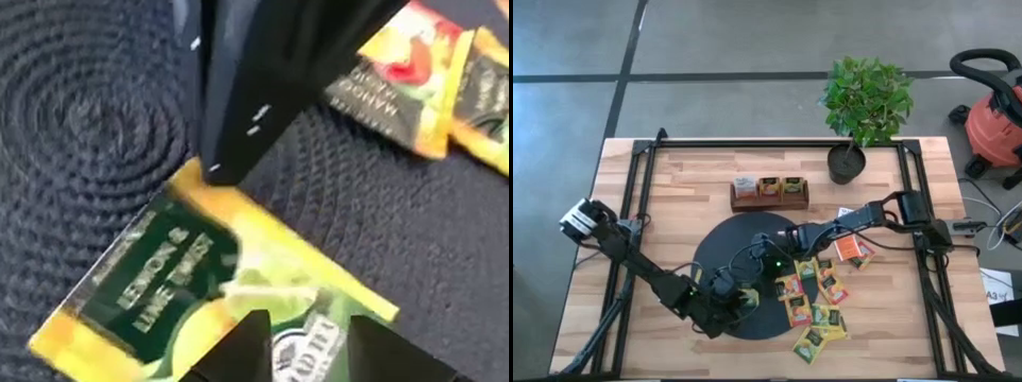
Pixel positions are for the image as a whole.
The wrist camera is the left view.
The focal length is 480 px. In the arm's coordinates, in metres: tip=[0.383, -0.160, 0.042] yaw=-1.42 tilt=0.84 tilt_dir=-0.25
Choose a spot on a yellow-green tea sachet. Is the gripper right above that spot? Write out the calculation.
Yellow-green tea sachet: pixel (194, 291)
Going straight down, the gripper lands at: (266, 357)
Gap right in the image: about -0.023 m
Gap up in the image: about 0.016 m
Image right, in the arm's axes = (cos(yaw), sin(yaw)) = (cos(-1.42), sin(-1.42)) = (0.150, -0.989)
Image up, in the arm's axes = (-sin(yaw), cos(yaw)) = (0.989, 0.150)
Move = gap right * image right + gap up * image up = -0.023 * (0.150, -0.989) + 0.016 * (0.989, 0.150) = (0.012, 0.025) m
Target = tip + move = (0.383, -0.160) + (0.012, 0.025) = (0.395, -0.135) m
Length of the move = sqrt(0.012^2 + 0.025^2) = 0.028 m
Lined up (within 0.02 m)? 0.028 >= 0.02, so no
